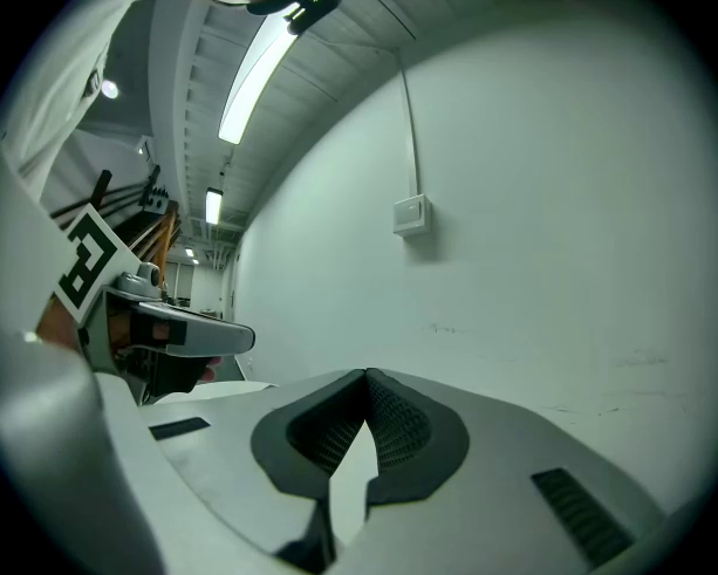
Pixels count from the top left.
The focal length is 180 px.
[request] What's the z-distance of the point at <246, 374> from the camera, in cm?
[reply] The point at <246, 374> appears at a camera distance of 196.4 cm.
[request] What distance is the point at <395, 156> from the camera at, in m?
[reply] The camera sees the point at <395, 156> at a depth of 0.515 m.
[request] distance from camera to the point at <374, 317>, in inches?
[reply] In camera coordinates, the point at <374, 317> has a depth of 20.2 in.
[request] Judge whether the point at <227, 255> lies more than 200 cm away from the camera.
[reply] yes
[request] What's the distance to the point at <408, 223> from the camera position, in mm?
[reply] Relative to the camera, the point at <408, 223> sits at a depth of 408 mm.
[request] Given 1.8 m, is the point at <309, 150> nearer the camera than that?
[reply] yes
